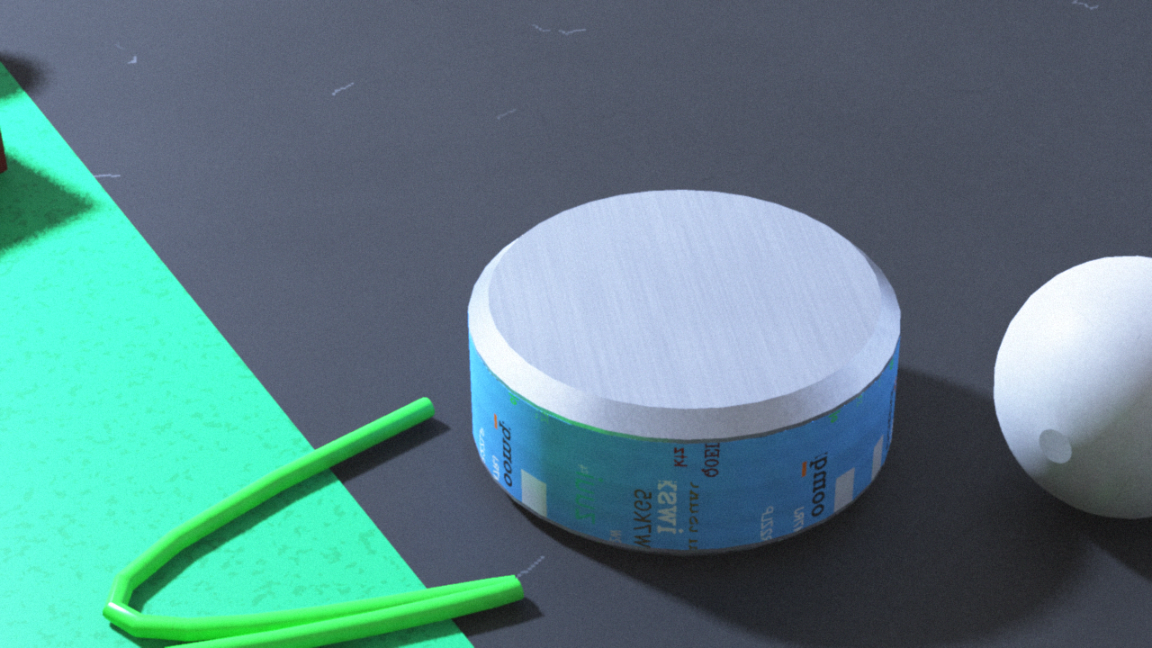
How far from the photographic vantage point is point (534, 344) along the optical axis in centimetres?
44.4

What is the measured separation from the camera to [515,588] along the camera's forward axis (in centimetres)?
43.2

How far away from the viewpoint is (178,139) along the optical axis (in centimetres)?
57.9

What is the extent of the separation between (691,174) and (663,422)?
0.15m

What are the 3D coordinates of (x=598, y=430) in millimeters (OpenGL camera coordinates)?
(4, -20, -428)

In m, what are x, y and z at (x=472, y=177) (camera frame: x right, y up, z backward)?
(-0.025, 0.035, -0.563)

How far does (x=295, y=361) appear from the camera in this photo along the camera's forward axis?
1.641ft

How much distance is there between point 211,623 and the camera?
1.392 feet

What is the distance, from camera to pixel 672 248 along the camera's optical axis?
47.1 cm

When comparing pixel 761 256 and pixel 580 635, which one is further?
pixel 761 256

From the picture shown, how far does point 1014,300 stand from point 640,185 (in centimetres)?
9.6

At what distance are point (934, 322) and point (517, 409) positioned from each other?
0.377 feet

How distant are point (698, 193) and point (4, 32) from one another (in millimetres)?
232

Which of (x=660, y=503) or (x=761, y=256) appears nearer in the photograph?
(x=660, y=503)

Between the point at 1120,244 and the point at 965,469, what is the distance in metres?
0.10

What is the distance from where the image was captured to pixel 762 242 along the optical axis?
47.2cm

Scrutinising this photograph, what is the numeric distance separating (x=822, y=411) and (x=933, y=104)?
18.0 centimetres

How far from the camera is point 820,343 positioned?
1.453ft

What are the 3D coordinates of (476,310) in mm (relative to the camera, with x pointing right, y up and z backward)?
(-19, 3, -457)

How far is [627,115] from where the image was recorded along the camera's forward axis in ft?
1.93
